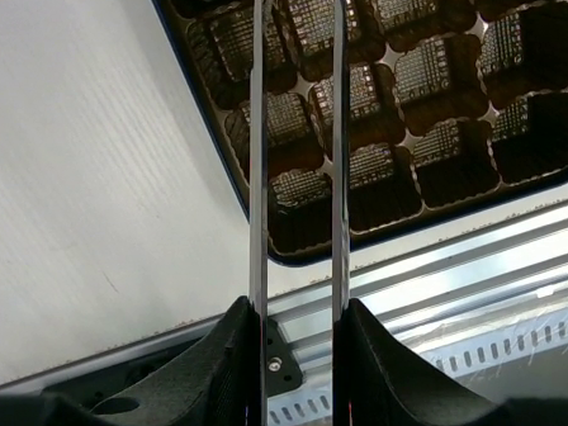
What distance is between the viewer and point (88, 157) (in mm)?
306

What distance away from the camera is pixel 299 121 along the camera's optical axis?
291 mm

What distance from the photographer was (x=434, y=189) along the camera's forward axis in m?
0.282

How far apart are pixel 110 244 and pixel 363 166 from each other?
172mm

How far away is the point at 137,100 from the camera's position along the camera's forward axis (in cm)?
29.1

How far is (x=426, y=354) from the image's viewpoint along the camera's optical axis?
0.383m

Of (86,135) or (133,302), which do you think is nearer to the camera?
(86,135)

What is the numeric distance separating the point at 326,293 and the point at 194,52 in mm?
193

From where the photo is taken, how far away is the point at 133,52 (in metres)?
0.279

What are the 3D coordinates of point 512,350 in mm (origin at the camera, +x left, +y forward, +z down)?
(-184, 384, 111)

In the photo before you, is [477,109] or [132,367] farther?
[132,367]

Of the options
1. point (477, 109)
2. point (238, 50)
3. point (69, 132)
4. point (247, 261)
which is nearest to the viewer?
point (477, 109)

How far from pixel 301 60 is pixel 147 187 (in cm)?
12.2

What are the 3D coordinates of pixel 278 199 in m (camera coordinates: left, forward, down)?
(0.003, 0.303, -0.008)

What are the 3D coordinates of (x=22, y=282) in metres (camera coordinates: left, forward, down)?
(0.178, 0.344, 0.047)

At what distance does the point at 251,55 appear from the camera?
0.277m

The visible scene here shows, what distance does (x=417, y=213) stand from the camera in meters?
0.268

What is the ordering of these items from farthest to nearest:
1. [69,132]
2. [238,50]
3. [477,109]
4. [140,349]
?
1. [140,349]
2. [69,132]
3. [238,50]
4. [477,109]

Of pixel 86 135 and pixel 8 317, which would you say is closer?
pixel 86 135

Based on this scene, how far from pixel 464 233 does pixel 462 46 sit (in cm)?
13.2

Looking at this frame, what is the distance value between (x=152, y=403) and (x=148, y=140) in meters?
0.248

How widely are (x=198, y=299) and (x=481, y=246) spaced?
0.666ft

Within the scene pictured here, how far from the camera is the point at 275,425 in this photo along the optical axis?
0.409 metres
